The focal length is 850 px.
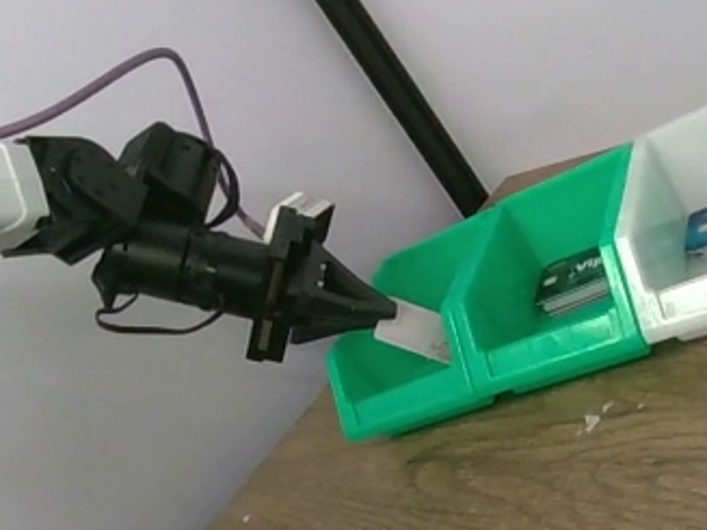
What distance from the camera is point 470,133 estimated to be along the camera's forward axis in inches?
38.32

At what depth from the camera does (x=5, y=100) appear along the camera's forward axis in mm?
750

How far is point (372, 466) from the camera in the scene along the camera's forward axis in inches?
24.84

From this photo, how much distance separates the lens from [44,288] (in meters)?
0.744

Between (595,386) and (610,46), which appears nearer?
(595,386)

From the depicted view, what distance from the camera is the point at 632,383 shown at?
514mm

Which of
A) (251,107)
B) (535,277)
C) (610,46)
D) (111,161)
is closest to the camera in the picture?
(111,161)

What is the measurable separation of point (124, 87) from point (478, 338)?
436 mm

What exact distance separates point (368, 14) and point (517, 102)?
0.192 meters

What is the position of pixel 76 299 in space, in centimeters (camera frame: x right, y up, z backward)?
(-24.3, -3.2, -75.9)

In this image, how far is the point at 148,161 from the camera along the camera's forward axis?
1.990ft

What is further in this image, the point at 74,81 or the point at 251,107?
the point at 251,107

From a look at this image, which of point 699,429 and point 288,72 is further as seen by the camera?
point 288,72

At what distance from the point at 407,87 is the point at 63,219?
523 mm

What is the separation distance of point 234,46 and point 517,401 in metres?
0.494

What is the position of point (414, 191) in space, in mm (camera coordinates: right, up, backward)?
(71, 84, -989)

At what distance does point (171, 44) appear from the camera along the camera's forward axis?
0.843 m

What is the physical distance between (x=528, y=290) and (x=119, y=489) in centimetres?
40.4

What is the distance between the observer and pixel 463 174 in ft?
3.297

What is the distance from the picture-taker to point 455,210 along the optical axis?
102.2 cm

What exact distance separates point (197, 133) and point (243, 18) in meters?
0.137

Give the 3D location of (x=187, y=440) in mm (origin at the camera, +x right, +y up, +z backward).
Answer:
(-157, -166, -795)

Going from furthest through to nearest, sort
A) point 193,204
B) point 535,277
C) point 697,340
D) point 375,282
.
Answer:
1. point 375,282
2. point 535,277
3. point 193,204
4. point 697,340
